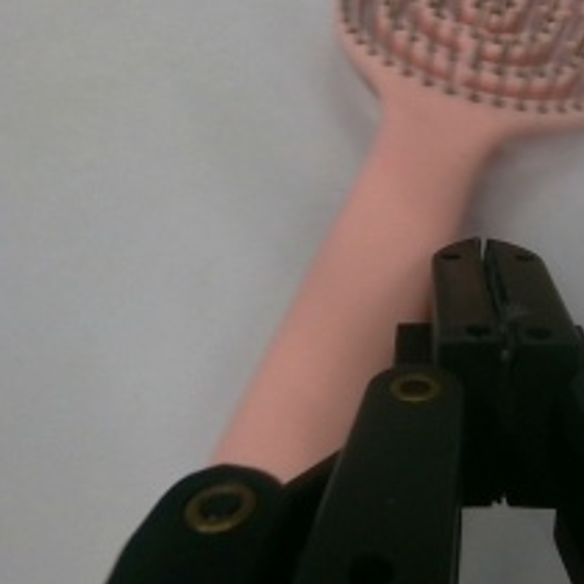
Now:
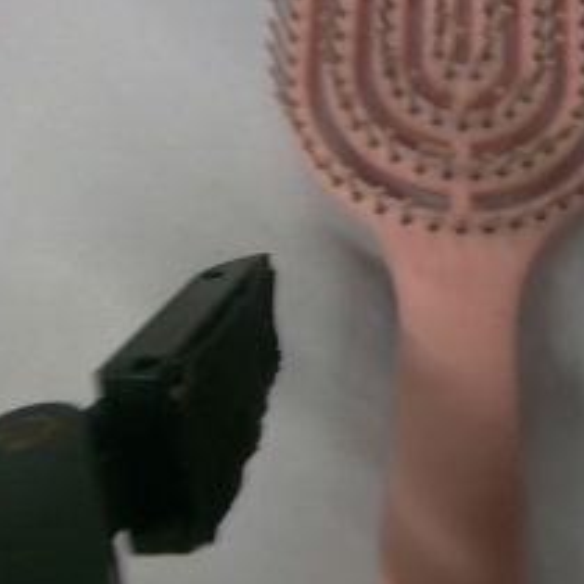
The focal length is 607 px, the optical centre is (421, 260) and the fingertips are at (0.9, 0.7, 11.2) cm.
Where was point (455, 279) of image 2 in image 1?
[433, 120]
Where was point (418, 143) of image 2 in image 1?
[435, 36]
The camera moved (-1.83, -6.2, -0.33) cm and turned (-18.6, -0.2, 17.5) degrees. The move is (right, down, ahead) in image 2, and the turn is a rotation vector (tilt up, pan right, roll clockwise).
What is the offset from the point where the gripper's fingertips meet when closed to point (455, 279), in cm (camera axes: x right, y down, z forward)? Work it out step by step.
Same point in image 1: (433, 120)
Lens distortion: small
Without the rotation = (433, 120) rotated by (18.6, 0.2, -17.5) degrees = (355, -107)
Parallax in y = -107 - 279 = -386 px
Pixels from centre = -107 - 260 = -367 px
Depth = (focal length * move down - pixels from centre * move ahead) / parallax = (607 * (-6.2) - (-367) * (-0.33)) / (-386) = (-3763.4 - 121.11) / (-386) = -3884.51 / (-386) = 10.1 cm
Right of the camera = (x - centre x) * depth / focal length = (455 - 421) * 10.1 / 607 = 0.6 cm
Down from the camera = (y - centre y) * depth / focal length = (279 - 260) * 10.1 / 607 = 0.3 cm
Offset = (right, down, depth) - fingertips = (0.6, 0.3, 10.1) - (0.9, 0.7, 11.2) = (-0.3, -0.4, -1.1) cm
Is that point where the fingertips would close? yes
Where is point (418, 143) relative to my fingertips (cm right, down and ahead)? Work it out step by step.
Same point in image 1: (435, 36)
Lens distortion: small
Without the rotation = (435, 36) rotated by (18.6, 0.2, -17.5) degrees = (324, -218)
Parallax in y = -218 - 143 = -361 px
Pixels from centre = -218 - 260 = -478 px
Depth = (focal length * move down - pixels from centre * move ahead) / parallax = (607 * (-6.2) - (-478) * (-0.33)) / (-361) = (-3763.4 - 157.74) / (-361) = -3921.14 / (-361) = 10.9 cm
Right of the camera = (x - centre x) * depth / focal length = (418 - 421) * 10.9 / 607 = -0.1 cm
Down from the camera = (y - centre y) * depth / focal length = (143 - 260) * 10.9 / 607 = -2.1 cm
Offset = (right, down, depth) - fingertips = (-0.1, -2.1, 10.9) - (0.9, 0.7, 11.2) = (-1.0, -2.8, -0.3) cm
Is that point where the fingertips would close? no
